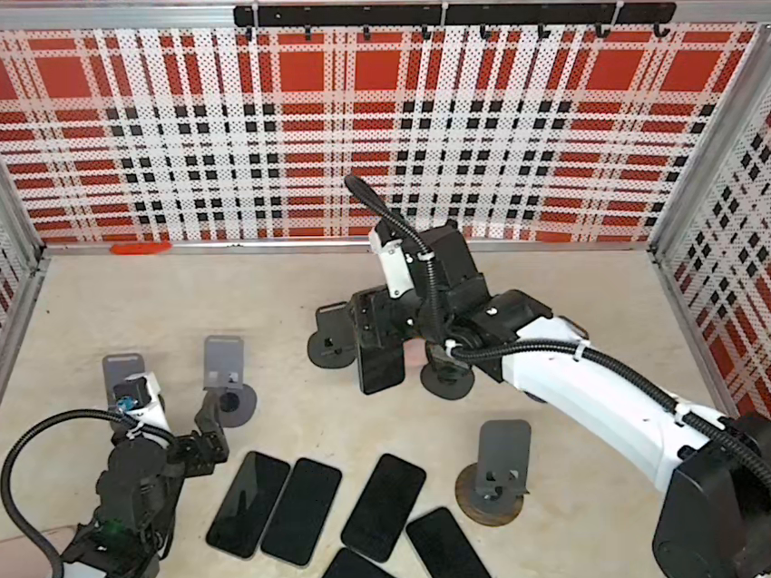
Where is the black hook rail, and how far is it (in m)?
(306, 17), 0.904 m
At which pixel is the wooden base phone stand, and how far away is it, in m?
(492, 490), 0.871 m
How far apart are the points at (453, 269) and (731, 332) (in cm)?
68.5
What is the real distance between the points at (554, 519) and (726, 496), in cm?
46.5
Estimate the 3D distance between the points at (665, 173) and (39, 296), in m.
1.118
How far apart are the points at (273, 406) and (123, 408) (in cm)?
34.5
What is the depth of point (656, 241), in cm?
124.8
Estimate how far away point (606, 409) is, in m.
0.532
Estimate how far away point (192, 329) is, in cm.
112.9
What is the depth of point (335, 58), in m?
0.994
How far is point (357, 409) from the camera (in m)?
1.025
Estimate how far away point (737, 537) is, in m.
0.473
